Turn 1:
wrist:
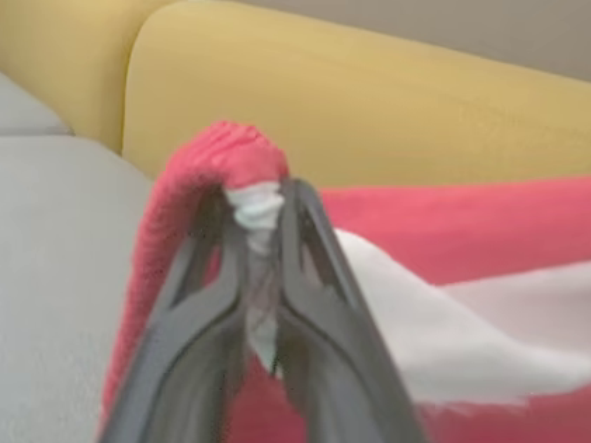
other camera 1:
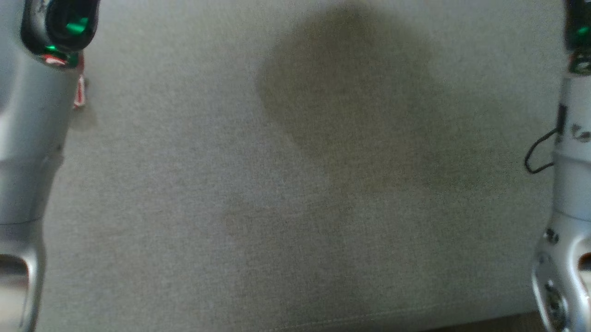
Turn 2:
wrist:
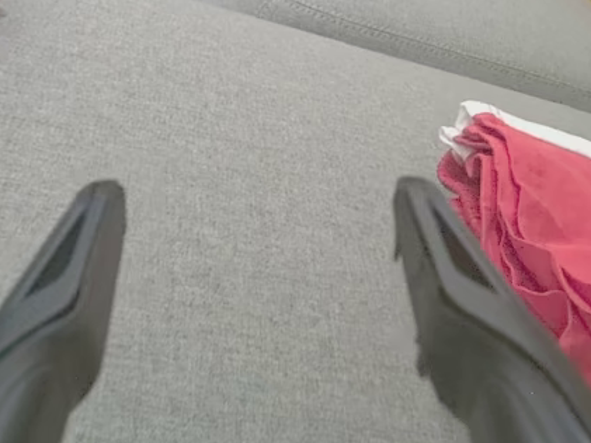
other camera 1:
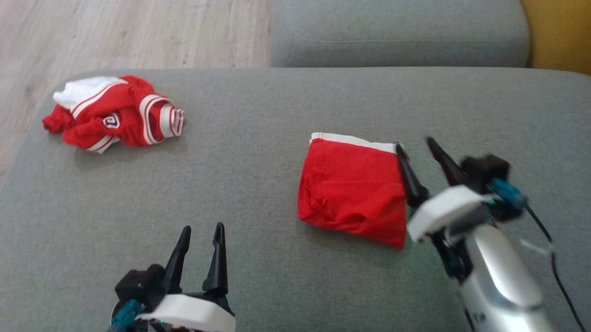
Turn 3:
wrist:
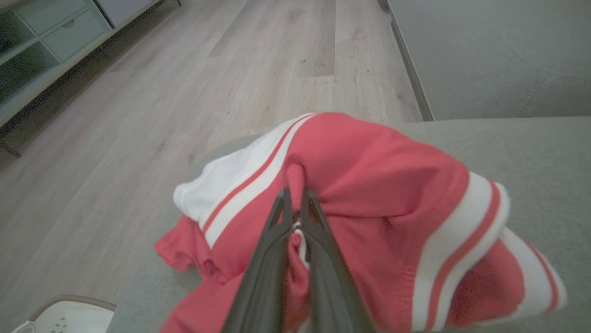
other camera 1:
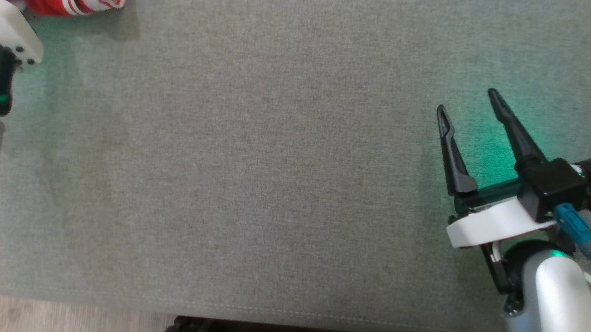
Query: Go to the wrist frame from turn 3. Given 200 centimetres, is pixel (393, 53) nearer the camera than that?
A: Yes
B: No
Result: A
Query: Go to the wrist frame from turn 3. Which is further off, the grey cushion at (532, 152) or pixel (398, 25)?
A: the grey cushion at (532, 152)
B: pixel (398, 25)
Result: B
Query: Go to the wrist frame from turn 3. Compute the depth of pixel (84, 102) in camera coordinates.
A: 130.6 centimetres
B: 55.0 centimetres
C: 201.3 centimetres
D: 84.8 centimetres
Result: A
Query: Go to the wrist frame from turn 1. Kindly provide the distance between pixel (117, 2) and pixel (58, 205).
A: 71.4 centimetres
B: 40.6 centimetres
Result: A
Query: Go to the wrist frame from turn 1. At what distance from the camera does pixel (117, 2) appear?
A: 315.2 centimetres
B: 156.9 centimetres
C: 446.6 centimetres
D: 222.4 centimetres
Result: B
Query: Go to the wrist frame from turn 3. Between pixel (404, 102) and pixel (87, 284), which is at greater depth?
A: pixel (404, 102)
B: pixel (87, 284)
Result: A
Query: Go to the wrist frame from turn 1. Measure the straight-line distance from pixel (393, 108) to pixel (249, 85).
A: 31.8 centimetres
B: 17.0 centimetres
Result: A
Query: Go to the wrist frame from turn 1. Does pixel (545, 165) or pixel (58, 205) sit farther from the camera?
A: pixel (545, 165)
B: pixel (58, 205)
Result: B
